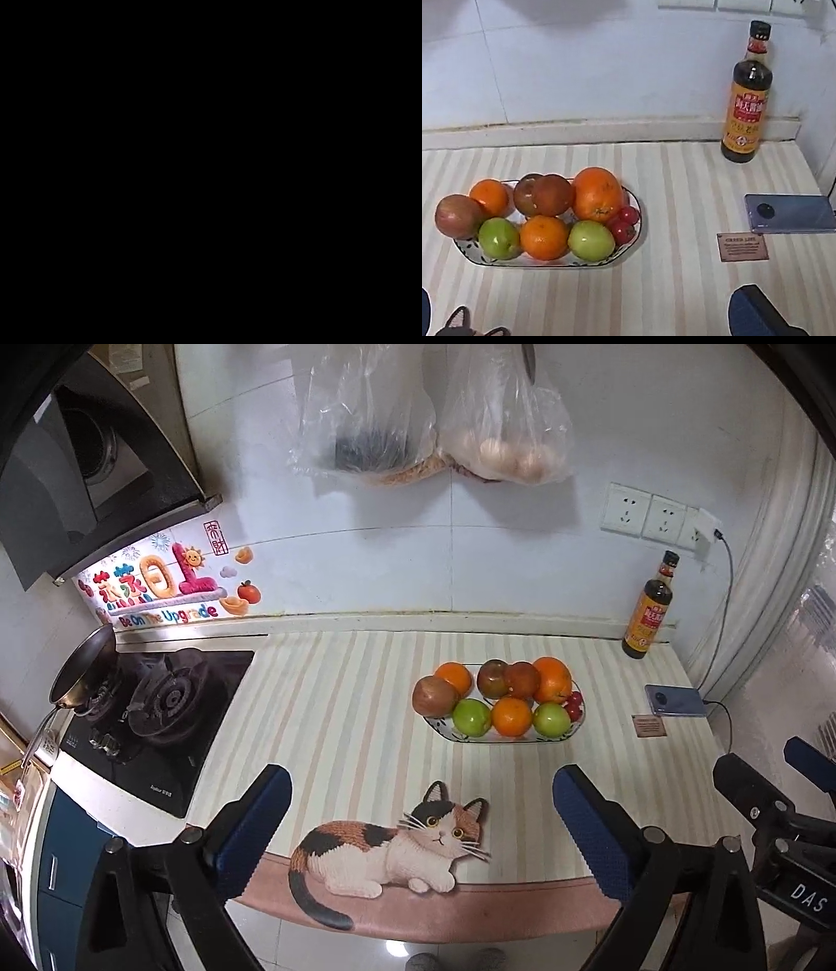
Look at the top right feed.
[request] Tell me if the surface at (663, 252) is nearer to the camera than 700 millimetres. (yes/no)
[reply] yes
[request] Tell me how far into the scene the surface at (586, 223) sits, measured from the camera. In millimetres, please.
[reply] ~473 millimetres
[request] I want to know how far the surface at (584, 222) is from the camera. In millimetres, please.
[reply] ~473 millimetres
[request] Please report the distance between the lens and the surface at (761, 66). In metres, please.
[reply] ~0.526 metres
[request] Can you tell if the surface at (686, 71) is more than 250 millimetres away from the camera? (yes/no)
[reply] yes
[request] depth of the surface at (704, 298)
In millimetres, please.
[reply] ~458 millimetres
